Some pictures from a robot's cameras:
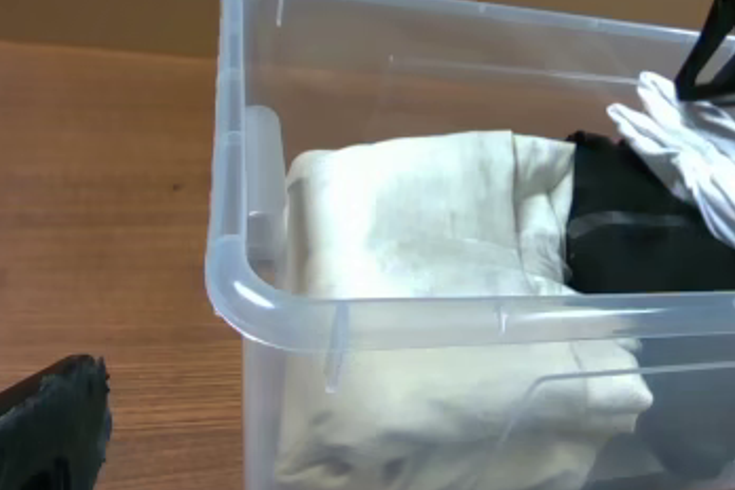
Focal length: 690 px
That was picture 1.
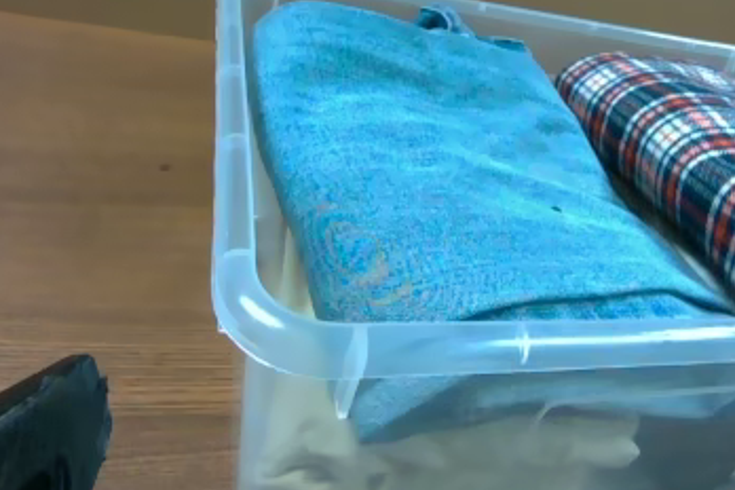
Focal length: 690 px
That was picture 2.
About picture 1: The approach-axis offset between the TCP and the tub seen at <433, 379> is 0.075 metres.
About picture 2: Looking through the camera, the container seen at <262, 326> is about 0.152 metres away.
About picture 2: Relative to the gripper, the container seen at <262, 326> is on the left.
